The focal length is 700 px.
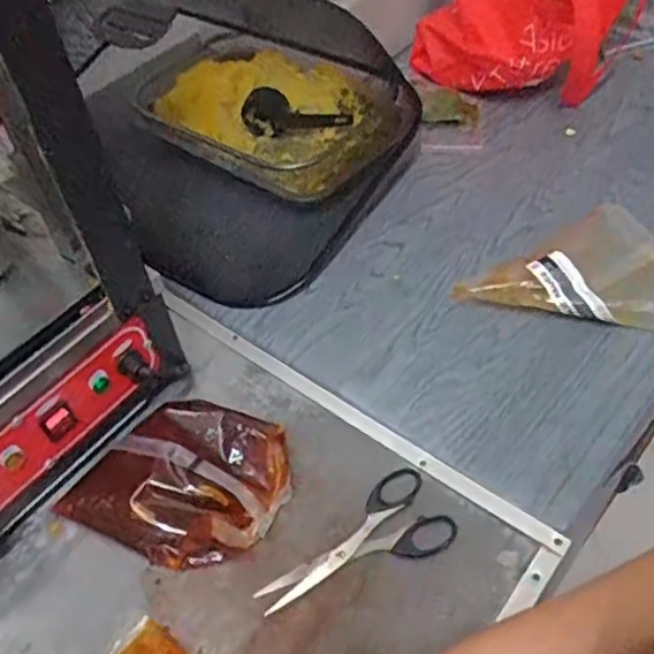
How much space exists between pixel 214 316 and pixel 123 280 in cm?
13.0

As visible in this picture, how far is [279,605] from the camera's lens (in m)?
0.510

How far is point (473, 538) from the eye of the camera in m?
0.526

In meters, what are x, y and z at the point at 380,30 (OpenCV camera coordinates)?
(0.081, -0.448, 1.058)

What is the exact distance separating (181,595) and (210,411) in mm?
142

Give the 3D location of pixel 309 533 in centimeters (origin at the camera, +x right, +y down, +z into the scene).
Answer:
(-1.4, 16.0, 54.1)

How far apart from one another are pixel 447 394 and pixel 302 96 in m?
0.455

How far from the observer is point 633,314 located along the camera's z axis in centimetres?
64.0

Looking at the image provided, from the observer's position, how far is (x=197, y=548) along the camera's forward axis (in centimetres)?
52.5

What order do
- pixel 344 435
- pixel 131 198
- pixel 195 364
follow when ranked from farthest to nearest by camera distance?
pixel 131 198, pixel 195 364, pixel 344 435

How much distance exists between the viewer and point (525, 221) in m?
0.740

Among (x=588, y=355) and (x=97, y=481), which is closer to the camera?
(x=97, y=481)

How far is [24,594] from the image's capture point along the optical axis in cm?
53.4

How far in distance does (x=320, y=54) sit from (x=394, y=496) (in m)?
0.558

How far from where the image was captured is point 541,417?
604 millimetres

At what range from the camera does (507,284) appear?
64.9 cm

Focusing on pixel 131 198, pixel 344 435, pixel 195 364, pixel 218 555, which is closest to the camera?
pixel 218 555

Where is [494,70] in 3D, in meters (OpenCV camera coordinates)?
(0.200, -0.306, 0.835)

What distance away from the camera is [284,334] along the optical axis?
66.0 cm

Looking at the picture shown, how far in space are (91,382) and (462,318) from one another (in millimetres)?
341

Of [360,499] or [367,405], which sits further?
[367,405]

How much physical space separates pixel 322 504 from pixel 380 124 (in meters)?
0.474

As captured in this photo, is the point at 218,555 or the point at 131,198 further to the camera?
the point at 131,198
